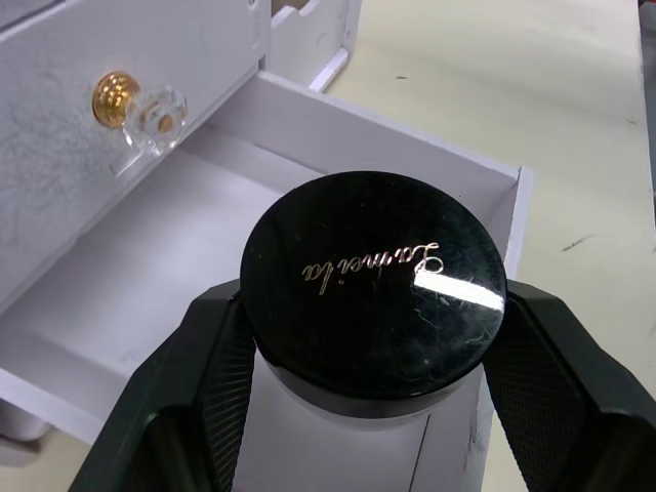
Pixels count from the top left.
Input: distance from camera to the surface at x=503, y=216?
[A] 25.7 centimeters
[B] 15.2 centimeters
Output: [B]
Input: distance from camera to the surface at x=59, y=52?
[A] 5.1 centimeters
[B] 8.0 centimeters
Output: [B]
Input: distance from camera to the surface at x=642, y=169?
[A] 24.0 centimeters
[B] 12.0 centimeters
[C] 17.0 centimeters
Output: [A]
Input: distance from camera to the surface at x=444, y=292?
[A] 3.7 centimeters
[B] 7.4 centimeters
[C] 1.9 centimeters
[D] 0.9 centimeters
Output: [B]
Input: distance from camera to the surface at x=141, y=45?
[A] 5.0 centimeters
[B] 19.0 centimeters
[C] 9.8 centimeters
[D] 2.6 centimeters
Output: [C]
